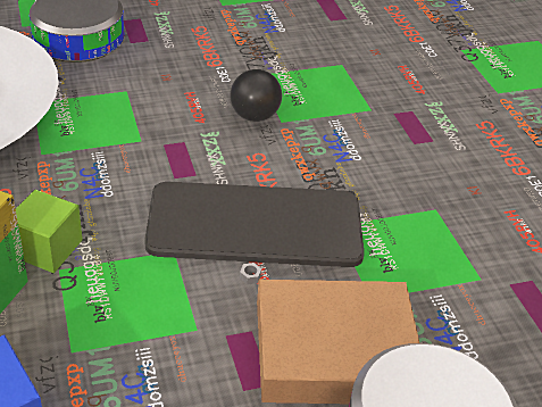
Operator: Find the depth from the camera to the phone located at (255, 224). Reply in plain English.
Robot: Maybe 61.0 cm.
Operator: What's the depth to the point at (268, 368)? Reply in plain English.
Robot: About 50.0 cm from the camera.
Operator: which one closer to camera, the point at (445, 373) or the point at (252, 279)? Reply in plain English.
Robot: The closer one is the point at (445, 373).
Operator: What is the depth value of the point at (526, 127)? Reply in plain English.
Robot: Roughly 73.0 cm from the viewpoint.
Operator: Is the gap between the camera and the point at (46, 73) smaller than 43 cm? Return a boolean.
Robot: False
